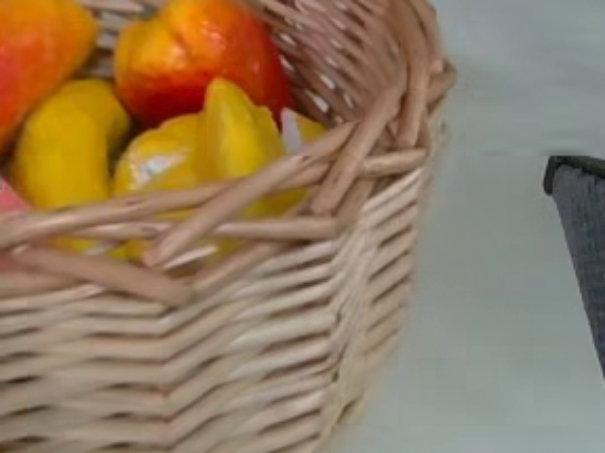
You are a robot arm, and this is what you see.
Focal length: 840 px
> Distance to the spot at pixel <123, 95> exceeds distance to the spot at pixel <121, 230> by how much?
13.2 centimeters.
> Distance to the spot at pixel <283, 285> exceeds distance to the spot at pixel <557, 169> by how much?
5.3 centimeters.
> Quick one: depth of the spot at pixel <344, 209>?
15.9 centimeters.
